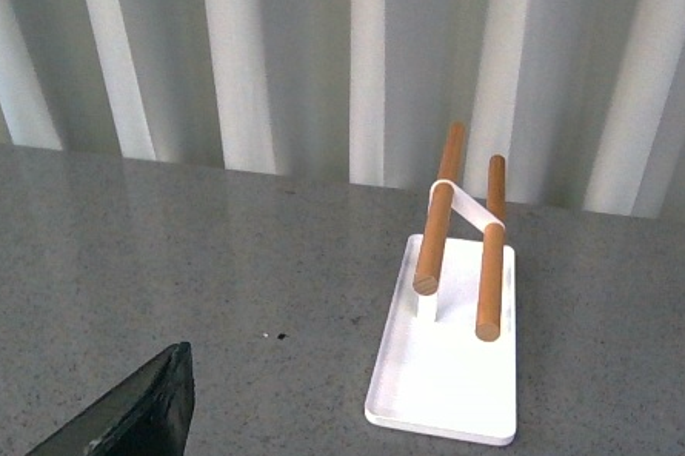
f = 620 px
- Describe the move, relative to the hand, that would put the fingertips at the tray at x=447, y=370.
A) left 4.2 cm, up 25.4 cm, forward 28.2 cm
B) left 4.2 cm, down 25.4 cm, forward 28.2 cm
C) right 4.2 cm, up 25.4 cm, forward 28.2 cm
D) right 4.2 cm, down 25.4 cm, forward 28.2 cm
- D
